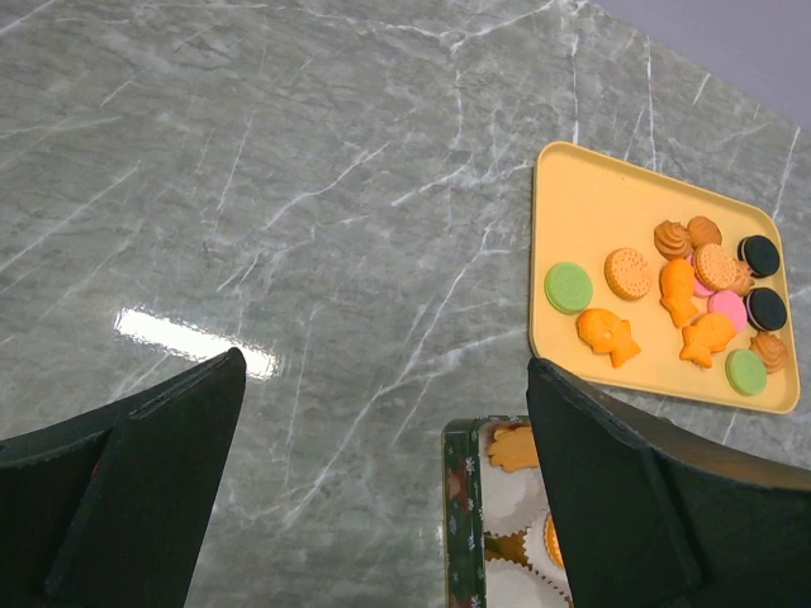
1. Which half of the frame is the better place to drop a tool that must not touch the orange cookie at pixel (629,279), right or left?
Left.
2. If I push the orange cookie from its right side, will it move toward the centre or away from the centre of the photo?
Toward the centre.
